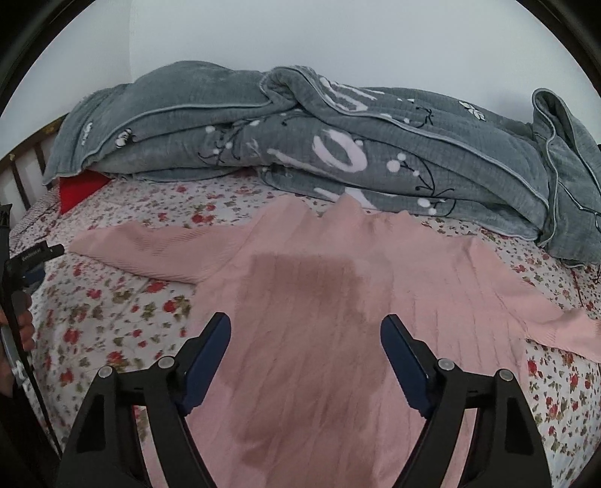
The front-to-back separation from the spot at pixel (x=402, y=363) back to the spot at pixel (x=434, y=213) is 271 mm.
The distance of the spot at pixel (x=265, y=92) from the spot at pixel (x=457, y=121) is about 405 mm.
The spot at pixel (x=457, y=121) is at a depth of 336 mm.
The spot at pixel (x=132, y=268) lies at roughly 268 mm from the camera.
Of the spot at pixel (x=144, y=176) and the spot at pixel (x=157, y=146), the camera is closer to the spot at pixel (x=157, y=146).
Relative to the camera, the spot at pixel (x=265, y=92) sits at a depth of 392 mm.
